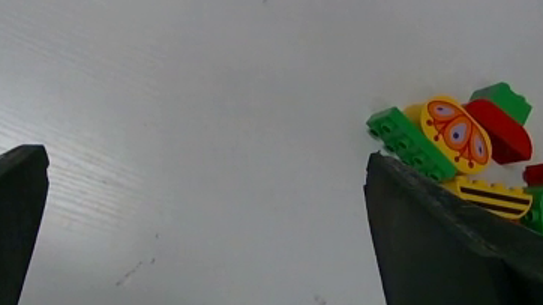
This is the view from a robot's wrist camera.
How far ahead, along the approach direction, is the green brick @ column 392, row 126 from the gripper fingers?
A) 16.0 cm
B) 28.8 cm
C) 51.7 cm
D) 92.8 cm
A
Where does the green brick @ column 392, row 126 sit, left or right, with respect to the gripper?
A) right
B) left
A
